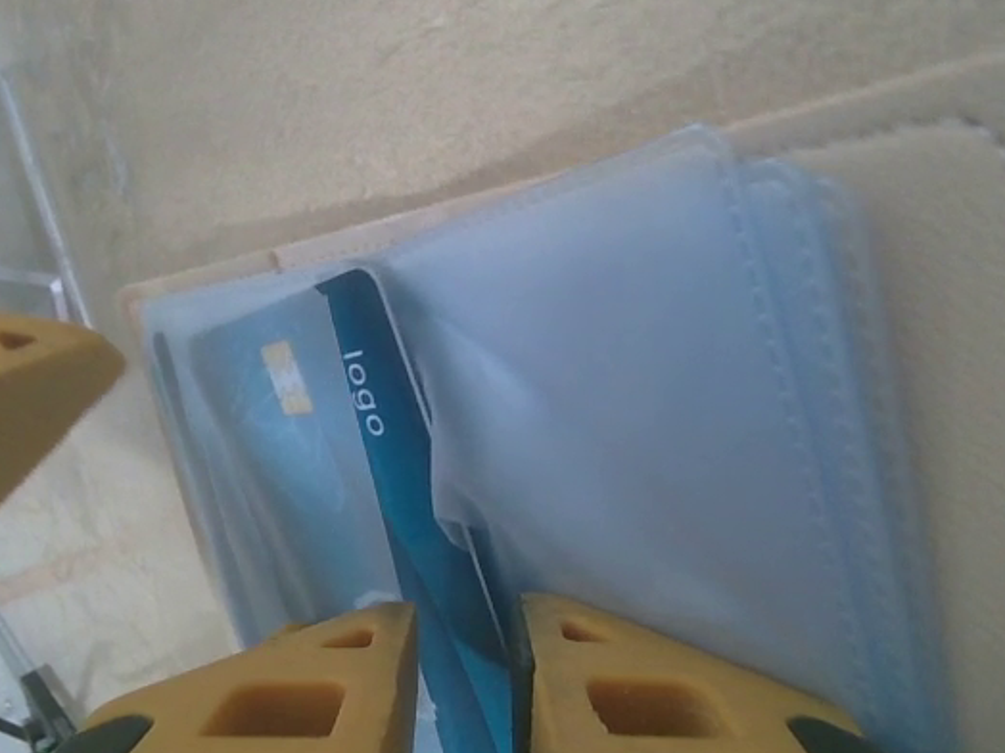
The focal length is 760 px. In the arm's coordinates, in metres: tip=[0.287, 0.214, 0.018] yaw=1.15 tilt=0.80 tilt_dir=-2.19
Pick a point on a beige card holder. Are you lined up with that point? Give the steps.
Beige card holder: at (931, 288)
Going straight down, the gripper lands at: (473, 629)
Offset right in the image: about 0.041 m
Offset up in the image: about 0.049 m
Image right, in the arm's axes = (cos(yaw), sin(yaw)) = (cos(1.15), sin(1.15)) = (0.408, 0.913)
Image up, in the arm's axes = (-sin(yaw), cos(yaw)) = (-0.913, 0.408)
Move = offset right * image right + offset up * image up = 0.041 * (0.408, 0.913) + 0.049 * (-0.913, 0.408) = (-0.028, 0.057) m
New position = tip + move = (0.287, 0.214) + (-0.028, 0.057) = (0.259, 0.271) m
Length of the move = sqrt((-0.028)^2 + 0.057^2) = 0.064 m
Lined up (within 0.02 m)? 0.064 >= 0.02, so no
